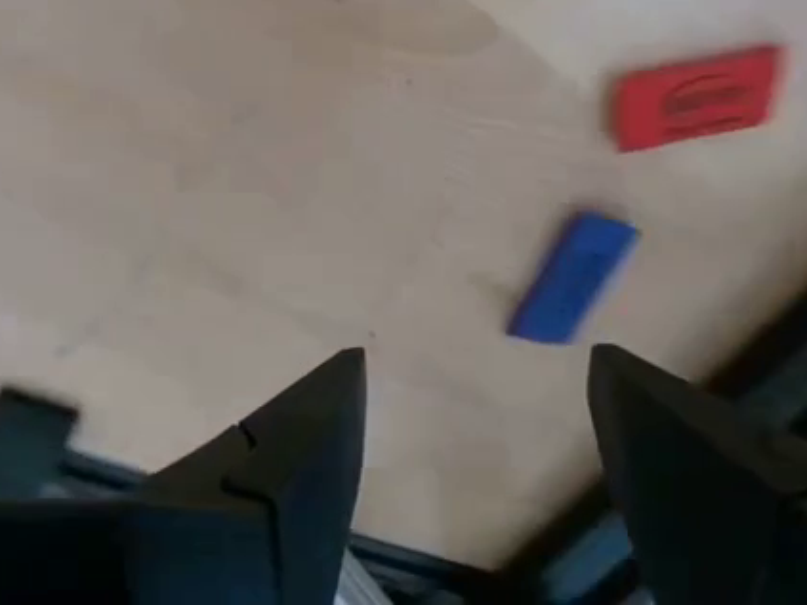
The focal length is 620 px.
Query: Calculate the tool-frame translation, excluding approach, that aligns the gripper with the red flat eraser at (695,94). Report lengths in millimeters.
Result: You'd move 68 mm to the right and 40 mm up.
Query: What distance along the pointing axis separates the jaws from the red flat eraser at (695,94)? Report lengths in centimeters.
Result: 8.3 cm in the pointing direction.
